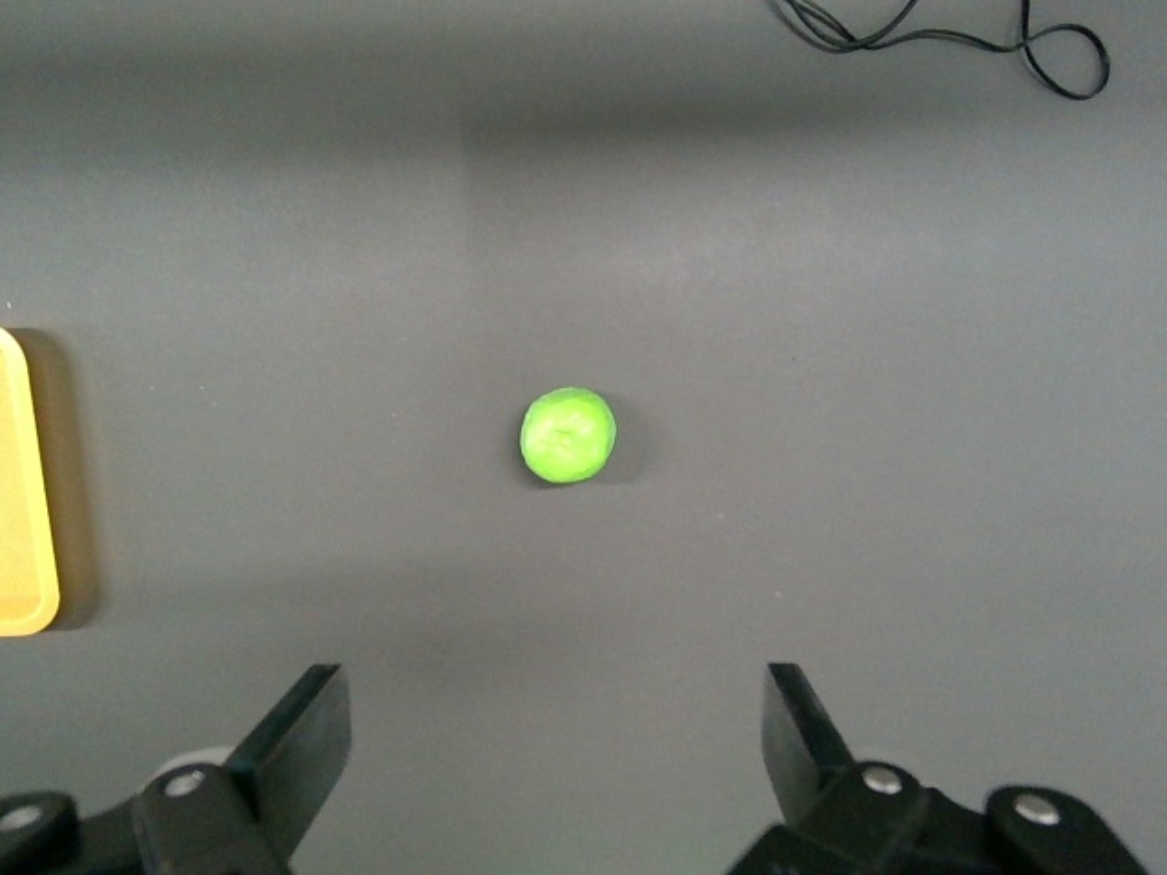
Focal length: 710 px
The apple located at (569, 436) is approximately 74 mm in width.
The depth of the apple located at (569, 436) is 520 mm.
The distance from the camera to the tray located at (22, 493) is 602 mm.
